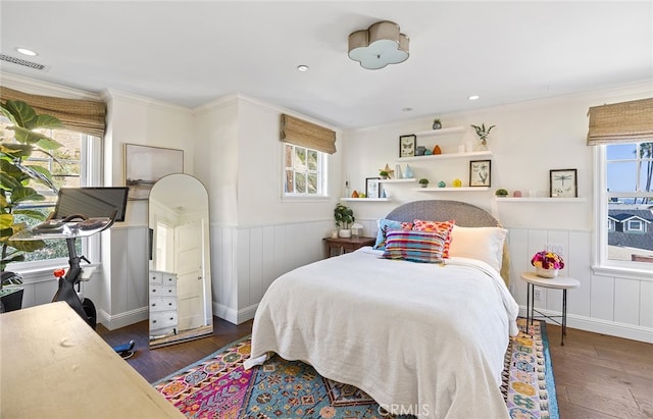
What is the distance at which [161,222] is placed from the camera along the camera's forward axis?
2953 mm

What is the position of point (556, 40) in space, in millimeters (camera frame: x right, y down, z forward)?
(1549, -1140, 2010)

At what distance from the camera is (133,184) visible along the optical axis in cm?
308

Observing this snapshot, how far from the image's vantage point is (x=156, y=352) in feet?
8.37

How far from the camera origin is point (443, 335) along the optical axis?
1.58m

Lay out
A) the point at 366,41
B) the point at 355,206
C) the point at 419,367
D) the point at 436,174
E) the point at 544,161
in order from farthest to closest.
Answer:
the point at 355,206, the point at 436,174, the point at 544,161, the point at 366,41, the point at 419,367

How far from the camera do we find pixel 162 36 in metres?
1.99

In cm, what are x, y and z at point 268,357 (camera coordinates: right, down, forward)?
(-46, 117, 236)

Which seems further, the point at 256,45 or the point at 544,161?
the point at 544,161

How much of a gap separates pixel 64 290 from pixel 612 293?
190 inches

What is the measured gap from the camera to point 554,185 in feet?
10.2

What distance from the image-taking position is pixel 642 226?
2873mm

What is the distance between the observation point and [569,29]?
1.88 m

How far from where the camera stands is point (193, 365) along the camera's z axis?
2338 millimetres

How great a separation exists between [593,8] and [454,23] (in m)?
0.74

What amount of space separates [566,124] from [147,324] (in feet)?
15.8

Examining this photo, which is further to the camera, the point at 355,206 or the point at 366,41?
the point at 355,206

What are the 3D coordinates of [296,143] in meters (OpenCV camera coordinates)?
(-0.37, -0.82, 3.69)

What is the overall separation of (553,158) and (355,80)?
227 centimetres

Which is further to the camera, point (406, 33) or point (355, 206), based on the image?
point (355, 206)

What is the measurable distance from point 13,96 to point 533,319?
17.3 ft

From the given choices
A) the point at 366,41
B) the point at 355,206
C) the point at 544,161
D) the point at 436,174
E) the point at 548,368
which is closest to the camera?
the point at 366,41

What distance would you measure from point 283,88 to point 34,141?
6.53ft
